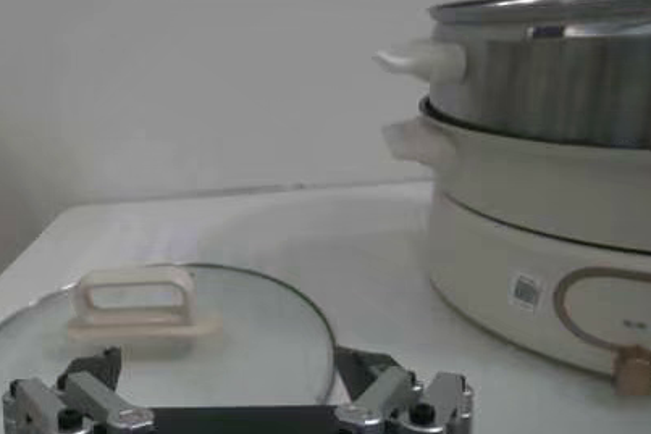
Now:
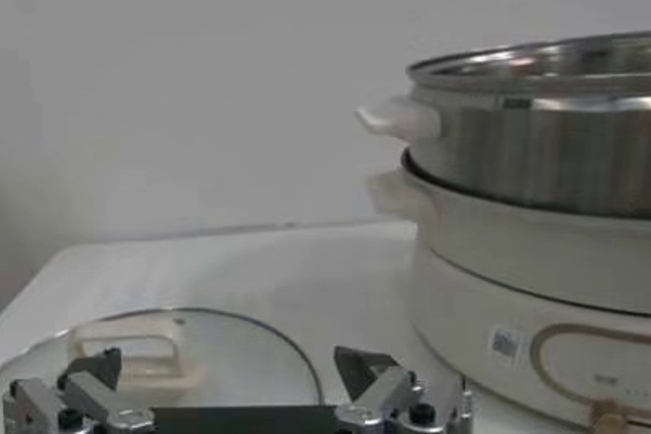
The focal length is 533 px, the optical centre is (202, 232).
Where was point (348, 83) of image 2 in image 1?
[362, 36]
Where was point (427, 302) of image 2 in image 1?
[443, 252]
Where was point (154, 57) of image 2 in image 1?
[161, 8]
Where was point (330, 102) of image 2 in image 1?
[343, 56]
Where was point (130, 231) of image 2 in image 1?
[135, 190]
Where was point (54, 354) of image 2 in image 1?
[62, 306]
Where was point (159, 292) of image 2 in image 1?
[168, 249]
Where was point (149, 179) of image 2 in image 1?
[155, 137]
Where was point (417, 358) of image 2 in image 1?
[432, 311]
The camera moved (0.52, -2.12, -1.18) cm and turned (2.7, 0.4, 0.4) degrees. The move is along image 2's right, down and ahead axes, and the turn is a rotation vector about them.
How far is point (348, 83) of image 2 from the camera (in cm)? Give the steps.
In image 1: (362, 36)
Lens distortion: small
With the camera's turn undone = (362, 36) rotated by (-2.7, -0.4, -0.4) degrees = (354, 63)
Shift in y = 63 − 83 = -20 px
Pixels from centre = 63 − 232 = -169 px
Depth = (focal length × move down − pixels from centre × move ahead) ÷ shift = (533 × (-2.12) − (-169) × (-1.18)) ÷ (-20) = (-1129.96 − 199.42) ÷ (-20) = -1329.38 ÷ (-20) = 66.5 cm
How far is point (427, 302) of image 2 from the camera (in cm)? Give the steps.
In image 1: (443, 252)
Lens distortion: small
With the camera's turn undone = (443, 252) rotated by (-2.7, -0.4, -0.4) degrees = (439, 275)
Shift in y = 275 − 302 = -27 px
Pixels from centre = 275 − 232 = 43 px
Depth = (focal length × move down − pixels from centre × move ahead) ÷ shift = (533 × (-2.12) − 43 × (-1.18)) ÷ (-27) = (-1129.96 − (-50.74)) ÷ (-27) = -1079.22 ÷ (-27) = 40.0 cm
